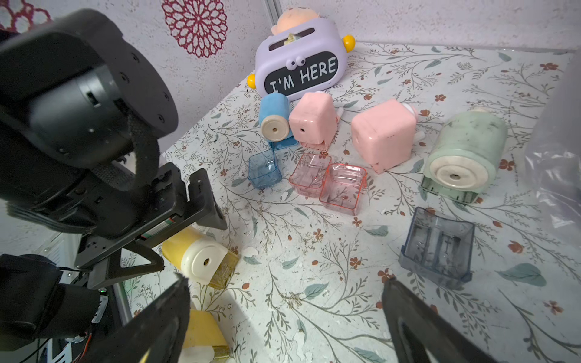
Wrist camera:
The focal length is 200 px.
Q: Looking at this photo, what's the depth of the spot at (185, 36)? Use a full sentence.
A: The depth of the spot at (185, 36) is 54 centimetres.
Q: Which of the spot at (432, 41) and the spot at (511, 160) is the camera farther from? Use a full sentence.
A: Between the spot at (432, 41) and the spot at (511, 160), the object deeper in the scene is the spot at (432, 41).
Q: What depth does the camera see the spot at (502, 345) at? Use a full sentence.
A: The spot at (502, 345) is at a depth of 18 centimetres.
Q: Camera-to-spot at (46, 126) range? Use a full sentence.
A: The distance between the camera and the spot at (46, 126) comes out to 11 centimetres.
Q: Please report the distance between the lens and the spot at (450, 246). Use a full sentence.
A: The depth of the spot at (450, 246) is 23 centimetres.
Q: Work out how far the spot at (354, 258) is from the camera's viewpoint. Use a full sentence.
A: The range from the camera to the spot at (354, 258) is 25 centimetres.
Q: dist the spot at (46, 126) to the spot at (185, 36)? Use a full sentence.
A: The segment joining the spot at (46, 126) and the spot at (185, 36) has a length of 55 centimetres.
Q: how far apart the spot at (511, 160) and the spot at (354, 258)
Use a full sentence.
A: Measured point to point, the spot at (511, 160) and the spot at (354, 258) are 23 centimetres apart.
